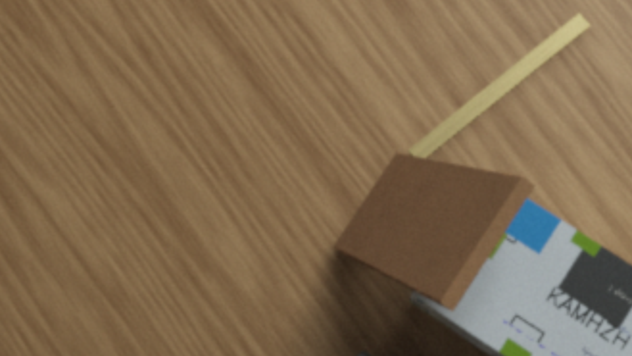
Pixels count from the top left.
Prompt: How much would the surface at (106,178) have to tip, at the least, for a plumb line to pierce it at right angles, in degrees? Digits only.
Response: 0

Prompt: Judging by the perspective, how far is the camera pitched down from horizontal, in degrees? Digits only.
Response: 77

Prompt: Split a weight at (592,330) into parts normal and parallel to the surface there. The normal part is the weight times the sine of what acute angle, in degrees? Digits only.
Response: 90

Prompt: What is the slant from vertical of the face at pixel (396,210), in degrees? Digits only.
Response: 30

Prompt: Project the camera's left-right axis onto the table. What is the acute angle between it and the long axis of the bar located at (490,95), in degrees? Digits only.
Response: 38

